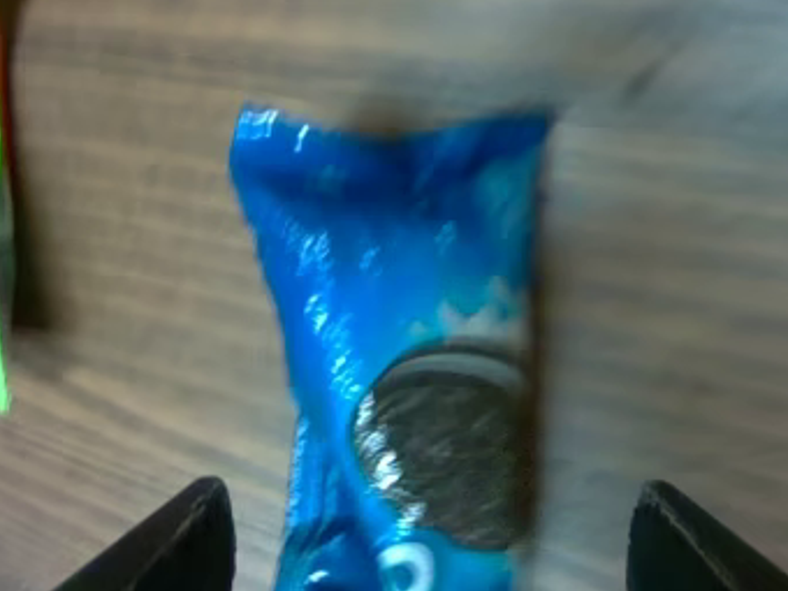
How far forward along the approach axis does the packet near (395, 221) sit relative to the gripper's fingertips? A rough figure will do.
~6 cm
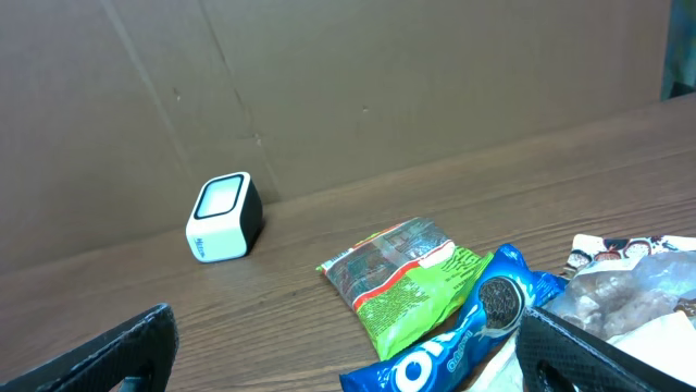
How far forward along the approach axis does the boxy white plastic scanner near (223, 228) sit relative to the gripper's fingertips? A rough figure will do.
~36 cm
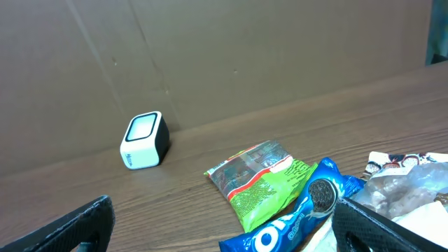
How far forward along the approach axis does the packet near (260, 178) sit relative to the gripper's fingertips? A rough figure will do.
~20 cm
